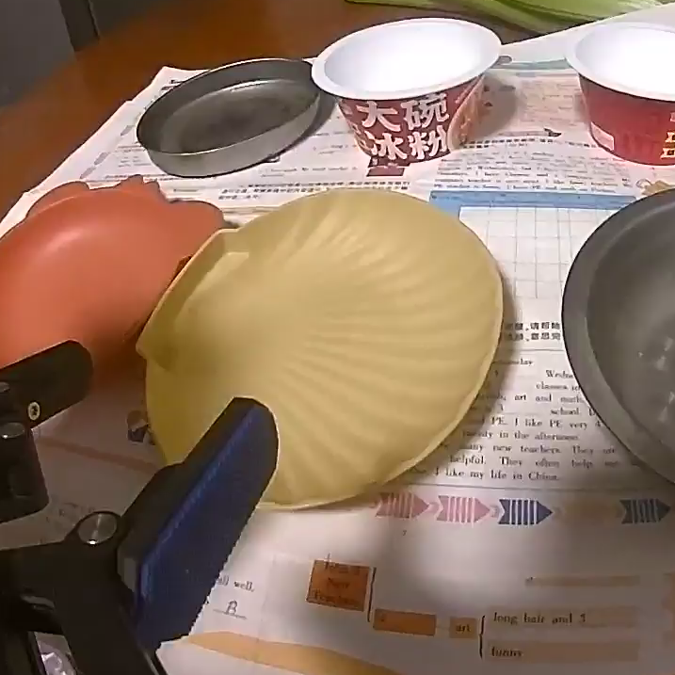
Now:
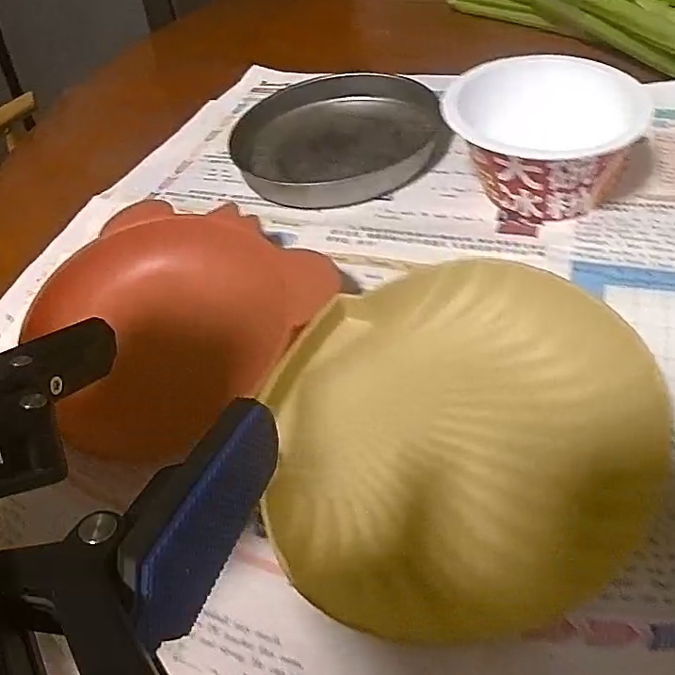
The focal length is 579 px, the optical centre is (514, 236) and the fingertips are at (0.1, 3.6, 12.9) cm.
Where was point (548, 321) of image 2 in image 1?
[399, 235]
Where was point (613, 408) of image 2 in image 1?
[455, 302]
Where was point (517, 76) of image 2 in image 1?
[381, 38]
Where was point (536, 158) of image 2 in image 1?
[388, 99]
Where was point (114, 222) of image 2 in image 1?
[35, 206]
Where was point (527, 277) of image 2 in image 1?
[383, 202]
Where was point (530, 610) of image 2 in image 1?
[381, 489]
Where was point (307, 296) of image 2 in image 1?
[194, 237]
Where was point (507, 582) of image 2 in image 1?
[357, 460]
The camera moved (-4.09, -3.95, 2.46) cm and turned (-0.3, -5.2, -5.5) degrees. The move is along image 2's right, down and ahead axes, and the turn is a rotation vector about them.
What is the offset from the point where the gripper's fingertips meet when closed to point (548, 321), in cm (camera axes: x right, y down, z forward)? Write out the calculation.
Match in image 1: (399, 235)
Lens distortion: small
Without the rotation = (399, 235) rotated by (0.3, 5.2, 5.5) degrees = (453, 224)
Parallax in y = 224 - 321 = -97 px
Pixels from centre = 224 - 236 = -12 px
Depth = (focal length * move down - pixels from centre * move ahead) / parallax = (579 * (-3.95) - (-12) * 2.46) / (-97) = (-2287.05 - (-29.52)) / (-97) = -2257.53 / (-97) = 23.3 cm
Right of the camera = (x - centre x) * depth / focal length = (548 - 514) * 23.3 / 579 = 1.4 cm
Down from the camera = (y - centre y) * depth / focal length = (321 - 236) * 23.3 / 579 = 3.4 cm
From the fingertips = (right, down, depth) - fingertips = (1.4, 3.4, 23.3) - (0.1, 3.6, 12.9) = (1.3, -0.2, 10.4) cm
Between the fingers? no
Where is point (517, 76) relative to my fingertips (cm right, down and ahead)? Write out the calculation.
Match in image 1: (381, 38)
Lens distortion: too large to triangulate
Depth ≈ 32.9 cm
Right of the camera ≈ 0.1 cm
Down from the camera ≈ -9.3 cm
From the fingertips = (right, down, depth) - fingertips = (0.1, -9.3, 32.9) - (0.1, 3.6, 12.9) = (0.0, -12.9, 20.0) cm
Between the fingers? no
